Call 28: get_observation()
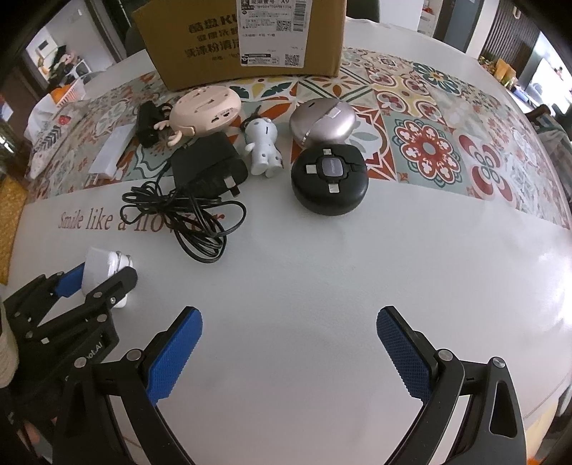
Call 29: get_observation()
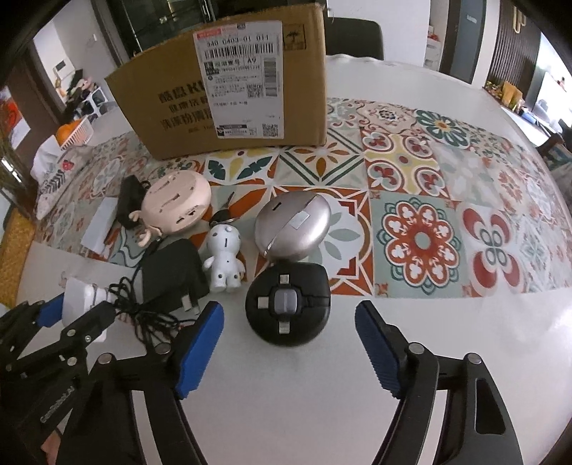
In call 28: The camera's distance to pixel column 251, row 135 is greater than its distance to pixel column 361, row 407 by 3.9 cm.
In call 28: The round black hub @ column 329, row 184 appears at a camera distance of 13.6 cm.
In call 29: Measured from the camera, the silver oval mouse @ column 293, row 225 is 14.9 cm away.
